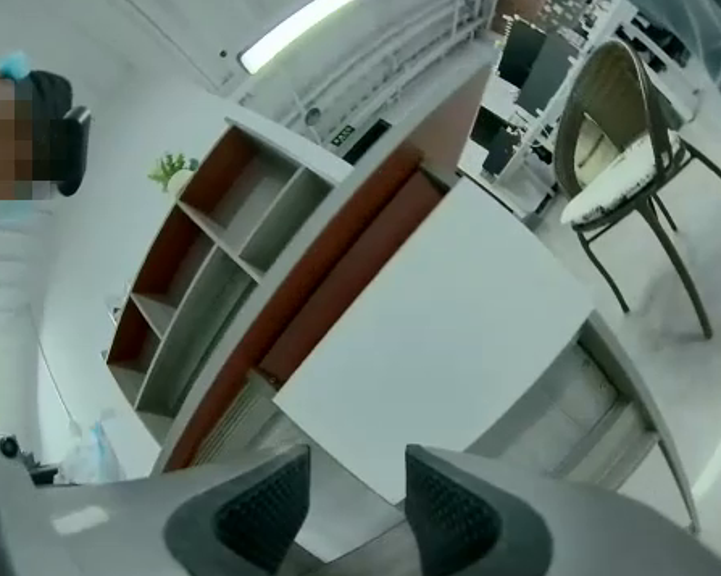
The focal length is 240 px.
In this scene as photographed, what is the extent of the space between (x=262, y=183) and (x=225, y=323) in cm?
41.5

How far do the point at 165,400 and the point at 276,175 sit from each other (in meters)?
0.82

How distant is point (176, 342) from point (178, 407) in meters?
0.27

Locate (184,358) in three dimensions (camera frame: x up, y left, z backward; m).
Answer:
(-0.207, 0.550, -0.632)

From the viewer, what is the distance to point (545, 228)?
2.37m

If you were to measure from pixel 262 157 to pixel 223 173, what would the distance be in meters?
0.12

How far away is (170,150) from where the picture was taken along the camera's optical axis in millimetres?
720

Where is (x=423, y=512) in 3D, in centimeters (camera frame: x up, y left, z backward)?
(-9.4, -2.8, -7.6)

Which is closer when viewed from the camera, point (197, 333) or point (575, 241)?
point (197, 333)

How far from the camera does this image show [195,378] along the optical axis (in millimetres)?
636

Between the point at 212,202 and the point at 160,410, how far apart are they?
704mm

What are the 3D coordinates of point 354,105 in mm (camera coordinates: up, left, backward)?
(2591, 77, -3101)

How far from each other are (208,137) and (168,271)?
0.47 m

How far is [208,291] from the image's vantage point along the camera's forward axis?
589mm

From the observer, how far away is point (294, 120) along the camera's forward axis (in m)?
2.40

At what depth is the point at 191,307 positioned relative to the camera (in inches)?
22.16

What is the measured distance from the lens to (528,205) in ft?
9.68

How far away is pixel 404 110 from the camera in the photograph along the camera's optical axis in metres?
3.31

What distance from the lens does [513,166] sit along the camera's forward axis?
8.159ft
